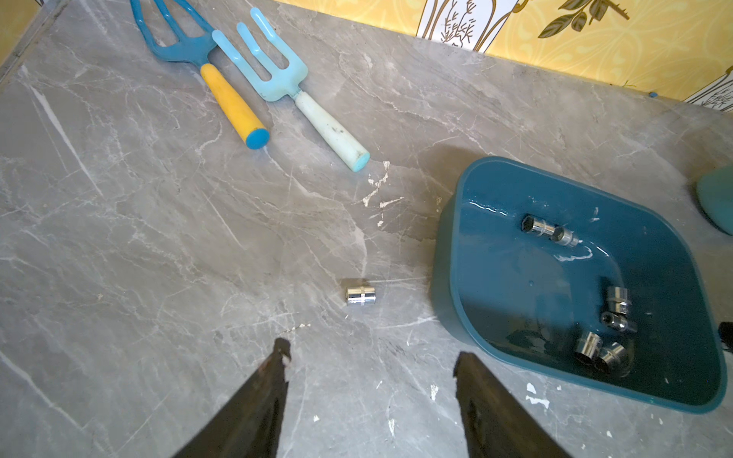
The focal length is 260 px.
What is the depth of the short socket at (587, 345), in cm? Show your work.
True size: about 2.9 cm
Opposite edges: (580, 361), (594, 333)
Apparent size = sqrt((594 - 580)^2 + (361 - 333)^2) = 31 px
Distance from the camera = focal length * true size / apparent size = 260 * 2.9 / 31 = 24.3 cm
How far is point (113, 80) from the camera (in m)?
0.260
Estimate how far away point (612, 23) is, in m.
0.385
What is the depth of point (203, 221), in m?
0.230
